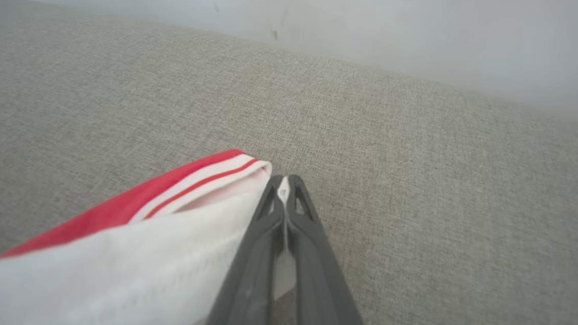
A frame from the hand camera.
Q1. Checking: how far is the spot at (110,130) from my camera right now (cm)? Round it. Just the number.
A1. 14

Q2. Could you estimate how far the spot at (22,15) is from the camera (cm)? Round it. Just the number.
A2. 23

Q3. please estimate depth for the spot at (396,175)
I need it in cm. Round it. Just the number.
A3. 13

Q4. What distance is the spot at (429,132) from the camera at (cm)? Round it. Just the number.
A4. 15

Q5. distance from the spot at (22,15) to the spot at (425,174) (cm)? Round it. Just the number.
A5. 38

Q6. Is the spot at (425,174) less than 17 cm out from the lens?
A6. Yes

